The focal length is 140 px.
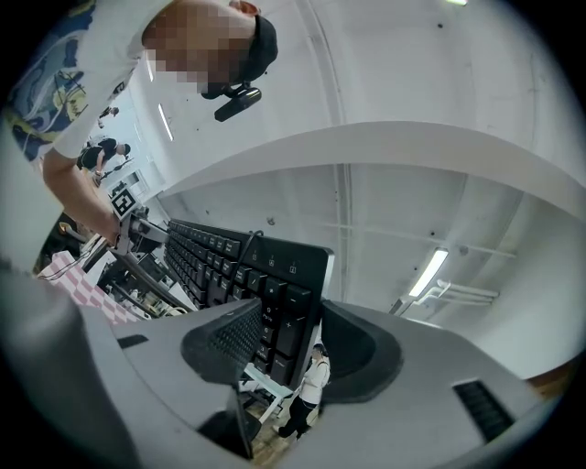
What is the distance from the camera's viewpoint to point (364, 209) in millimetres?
2268

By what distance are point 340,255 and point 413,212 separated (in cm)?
188.8

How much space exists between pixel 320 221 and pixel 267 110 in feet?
8.123

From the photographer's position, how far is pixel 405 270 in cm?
249.3

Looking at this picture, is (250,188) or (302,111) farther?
(250,188)

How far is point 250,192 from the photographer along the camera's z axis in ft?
12.005

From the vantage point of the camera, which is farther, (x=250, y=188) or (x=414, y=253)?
(x=250, y=188)

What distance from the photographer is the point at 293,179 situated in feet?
9.090

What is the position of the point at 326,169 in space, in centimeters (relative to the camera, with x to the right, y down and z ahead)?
(60.2, -110.3, 226.3)

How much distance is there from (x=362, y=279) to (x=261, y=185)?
143.85 inches

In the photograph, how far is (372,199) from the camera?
208.9 centimetres

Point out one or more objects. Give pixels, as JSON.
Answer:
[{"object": "keyboard", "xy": [229, 261]}]

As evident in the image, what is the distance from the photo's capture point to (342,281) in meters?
3.911

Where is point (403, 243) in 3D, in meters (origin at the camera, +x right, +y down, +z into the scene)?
(2.092, 0.188, 2.201)

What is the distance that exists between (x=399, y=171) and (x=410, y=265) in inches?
76.68

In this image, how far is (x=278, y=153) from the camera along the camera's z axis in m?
0.963

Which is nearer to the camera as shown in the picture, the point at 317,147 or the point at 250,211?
the point at 317,147

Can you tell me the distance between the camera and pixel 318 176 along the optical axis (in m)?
2.429
